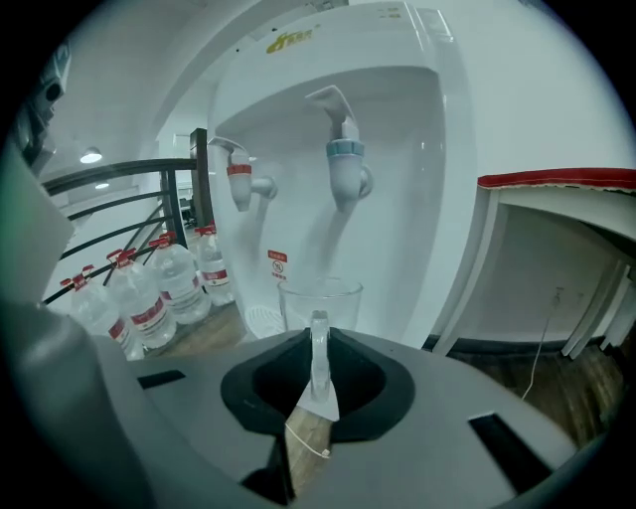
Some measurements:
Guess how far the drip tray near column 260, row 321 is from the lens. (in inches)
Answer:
9.0in
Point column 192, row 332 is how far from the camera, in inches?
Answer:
27.6in
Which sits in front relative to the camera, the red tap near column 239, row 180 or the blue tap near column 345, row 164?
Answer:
The blue tap
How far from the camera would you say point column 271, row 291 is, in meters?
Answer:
0.219m
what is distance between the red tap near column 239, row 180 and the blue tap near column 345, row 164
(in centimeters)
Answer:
10.0cm
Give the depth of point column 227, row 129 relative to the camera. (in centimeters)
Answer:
12.7cm
